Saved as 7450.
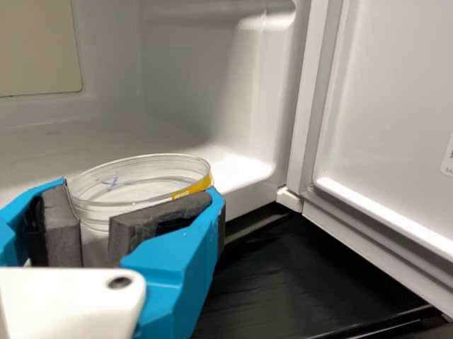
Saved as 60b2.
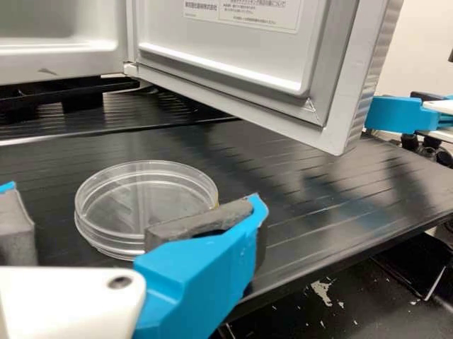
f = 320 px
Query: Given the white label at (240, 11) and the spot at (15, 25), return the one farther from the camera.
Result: The spot at (15, 25).
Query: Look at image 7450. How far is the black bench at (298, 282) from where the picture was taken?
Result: 27 cm.
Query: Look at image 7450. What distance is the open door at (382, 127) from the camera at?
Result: 21 cm.
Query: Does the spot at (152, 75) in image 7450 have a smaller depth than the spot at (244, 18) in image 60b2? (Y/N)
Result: N.
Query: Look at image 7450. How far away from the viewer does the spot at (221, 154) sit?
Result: 34 cm.
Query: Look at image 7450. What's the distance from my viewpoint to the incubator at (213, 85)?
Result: 34 cm.
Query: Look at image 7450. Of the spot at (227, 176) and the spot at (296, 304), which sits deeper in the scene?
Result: The spot at (227, 176).
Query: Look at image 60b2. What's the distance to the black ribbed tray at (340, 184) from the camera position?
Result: 28 cm.
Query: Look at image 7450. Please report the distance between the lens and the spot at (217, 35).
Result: 32 cm.
